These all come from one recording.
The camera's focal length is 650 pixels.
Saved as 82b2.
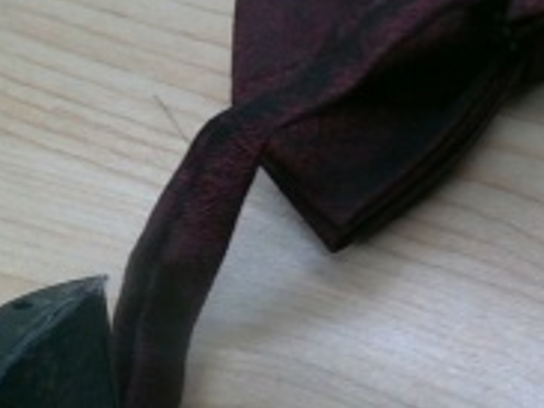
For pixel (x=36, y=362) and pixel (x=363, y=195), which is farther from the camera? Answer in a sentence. From the camera's viewpoint, the farther of pixel (x=36, y=362) and pixel (x=363, y=195) is pixel (x=363, y=195).
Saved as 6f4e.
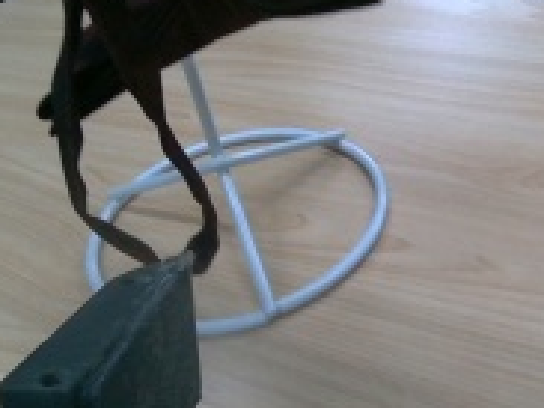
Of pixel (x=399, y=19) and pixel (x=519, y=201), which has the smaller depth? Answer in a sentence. Between pixel (x=399, y=19) and pixel (x=519, y=201), the lens is nearest to pixel (x=519, y=201).
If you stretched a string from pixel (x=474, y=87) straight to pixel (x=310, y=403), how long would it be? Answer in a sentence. Pixel (x=310, y=403) lies at a distance from pixel (x=474, y=87) of about 20.9 cm.
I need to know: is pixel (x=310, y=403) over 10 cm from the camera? Yes
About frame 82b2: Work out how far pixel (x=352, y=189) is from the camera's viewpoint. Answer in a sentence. By my estimate, pixel (x=352, y=189) is 10.9 cm from the camera.
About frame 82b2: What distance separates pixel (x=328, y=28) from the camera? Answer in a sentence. The distance between the lens and pixel (x=328, y=28) is 12.0 cm.
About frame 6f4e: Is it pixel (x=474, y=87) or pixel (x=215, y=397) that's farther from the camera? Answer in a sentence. For pixel (x=474, y=87) versus pixel (x=215, y=397), the deeper object is pixel (x=474, y=87).
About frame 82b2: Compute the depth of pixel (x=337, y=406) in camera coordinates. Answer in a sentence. The z-distance from the camera to pixel (x=337, y=406) is 10.5 cm.
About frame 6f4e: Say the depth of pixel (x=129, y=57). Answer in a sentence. Pixel (x=129, y=57) is at a depth of 16.2 cm.
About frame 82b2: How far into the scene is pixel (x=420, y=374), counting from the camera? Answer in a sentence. Along the camera's viewing axis, pixel (x=420, y=374) is 10.3 cm out.
